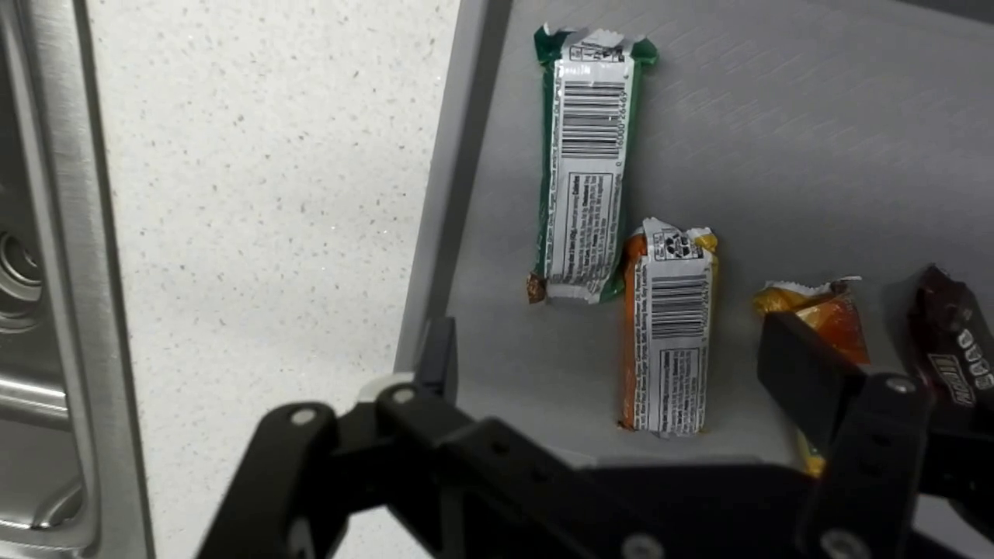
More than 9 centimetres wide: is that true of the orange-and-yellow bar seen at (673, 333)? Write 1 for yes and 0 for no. 0
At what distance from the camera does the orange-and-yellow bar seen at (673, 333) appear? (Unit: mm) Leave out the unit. 272
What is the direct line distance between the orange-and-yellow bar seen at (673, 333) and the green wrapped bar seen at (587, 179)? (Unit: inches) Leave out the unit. 3.3
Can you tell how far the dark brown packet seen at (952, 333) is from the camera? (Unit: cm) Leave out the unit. 25.7
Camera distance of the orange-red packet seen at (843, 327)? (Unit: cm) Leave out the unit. 26.4
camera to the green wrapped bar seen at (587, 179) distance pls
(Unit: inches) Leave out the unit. 10.4
